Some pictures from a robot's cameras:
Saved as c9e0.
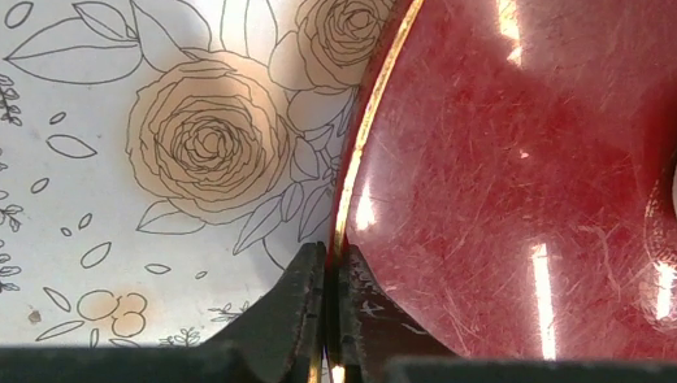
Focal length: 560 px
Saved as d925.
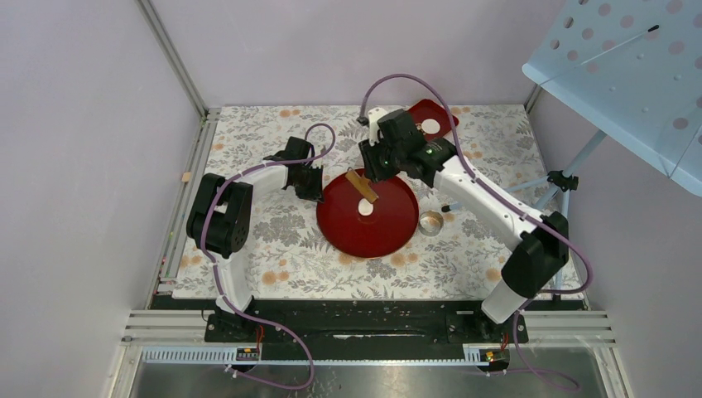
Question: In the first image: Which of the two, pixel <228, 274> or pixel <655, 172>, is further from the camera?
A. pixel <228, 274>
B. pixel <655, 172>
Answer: B

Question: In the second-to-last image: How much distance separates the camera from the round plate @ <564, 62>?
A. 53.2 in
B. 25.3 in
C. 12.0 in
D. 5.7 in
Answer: D

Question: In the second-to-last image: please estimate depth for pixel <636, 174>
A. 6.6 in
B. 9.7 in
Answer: A

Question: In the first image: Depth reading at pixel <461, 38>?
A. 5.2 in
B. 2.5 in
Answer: A

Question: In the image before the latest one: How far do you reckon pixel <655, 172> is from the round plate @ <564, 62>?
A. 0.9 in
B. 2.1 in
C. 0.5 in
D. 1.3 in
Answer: B

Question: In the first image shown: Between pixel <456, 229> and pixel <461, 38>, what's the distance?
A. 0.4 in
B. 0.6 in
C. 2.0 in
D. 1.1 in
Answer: C

